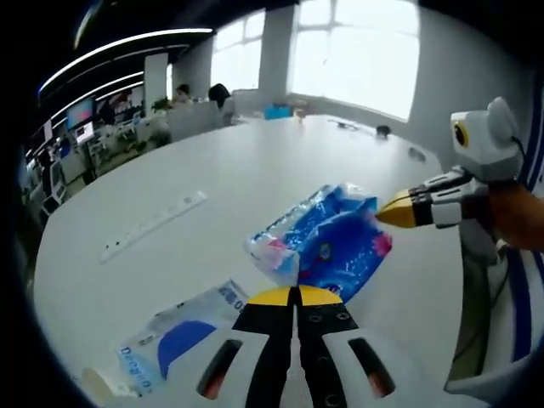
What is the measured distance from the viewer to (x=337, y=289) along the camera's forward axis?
13.3 centimetres

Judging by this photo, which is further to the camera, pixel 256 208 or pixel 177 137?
pixel 177 137

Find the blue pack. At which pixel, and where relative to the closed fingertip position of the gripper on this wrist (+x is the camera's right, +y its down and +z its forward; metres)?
(331, 241), offset (0.040, -0.022, 0.031)

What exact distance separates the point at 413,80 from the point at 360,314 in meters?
2.199

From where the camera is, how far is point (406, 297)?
218 mm

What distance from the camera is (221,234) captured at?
12.02 inches

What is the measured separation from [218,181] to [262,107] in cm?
164.6

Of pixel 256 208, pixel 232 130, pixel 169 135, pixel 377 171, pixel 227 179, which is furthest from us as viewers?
pixel 169 135

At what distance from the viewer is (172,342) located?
0.448ft

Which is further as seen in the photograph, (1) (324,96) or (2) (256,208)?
(1) (324,96)

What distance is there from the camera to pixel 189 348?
138mm

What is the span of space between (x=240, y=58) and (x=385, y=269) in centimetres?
371.7

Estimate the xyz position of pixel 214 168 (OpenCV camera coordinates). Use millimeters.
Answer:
(-228, -124, 504)

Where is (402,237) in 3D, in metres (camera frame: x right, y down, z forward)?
(0.240, 0.060, 0.327)

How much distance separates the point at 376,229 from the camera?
0.172m

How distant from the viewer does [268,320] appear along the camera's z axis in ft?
0.236

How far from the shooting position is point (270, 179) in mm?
469

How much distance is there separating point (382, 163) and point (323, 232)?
2.115 ft
